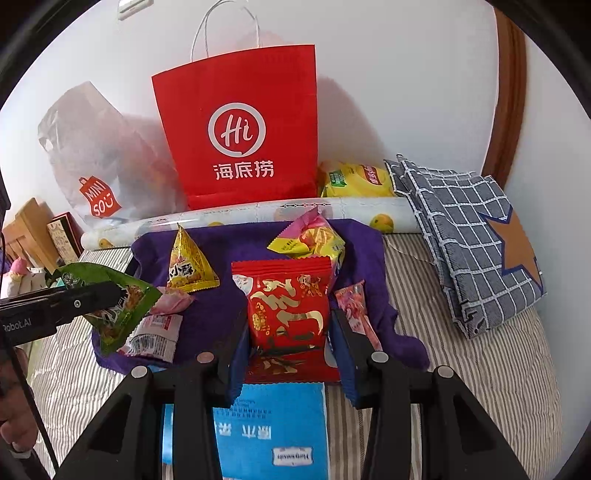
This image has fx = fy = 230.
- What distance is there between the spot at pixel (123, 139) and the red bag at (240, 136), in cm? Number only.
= 20.6
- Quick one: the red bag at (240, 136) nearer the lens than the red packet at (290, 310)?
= No
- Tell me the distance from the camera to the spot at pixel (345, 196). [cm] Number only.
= 33.6
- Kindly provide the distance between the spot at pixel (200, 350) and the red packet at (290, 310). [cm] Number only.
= 17.0
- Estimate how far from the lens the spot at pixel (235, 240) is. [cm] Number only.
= 32.2
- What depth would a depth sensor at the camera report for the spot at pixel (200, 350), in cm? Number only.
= 21.9
